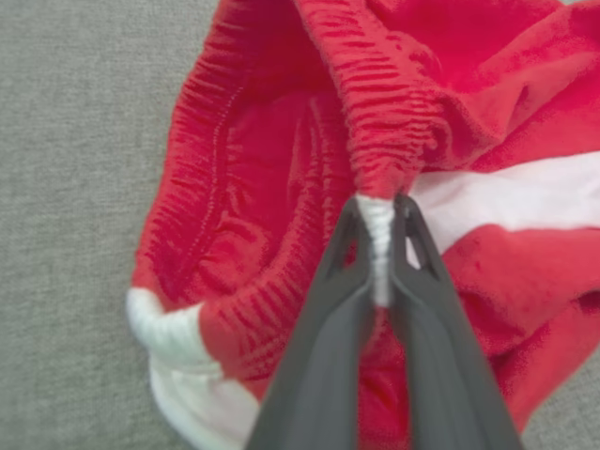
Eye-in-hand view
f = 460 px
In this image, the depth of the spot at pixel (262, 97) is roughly 143 mm.
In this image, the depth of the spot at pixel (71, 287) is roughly 132 mm.
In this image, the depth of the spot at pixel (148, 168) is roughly 151 mm.
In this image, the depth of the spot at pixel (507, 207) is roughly 115 mm.
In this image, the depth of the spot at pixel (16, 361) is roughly 123 mm.
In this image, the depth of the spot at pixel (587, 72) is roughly 146 mm.
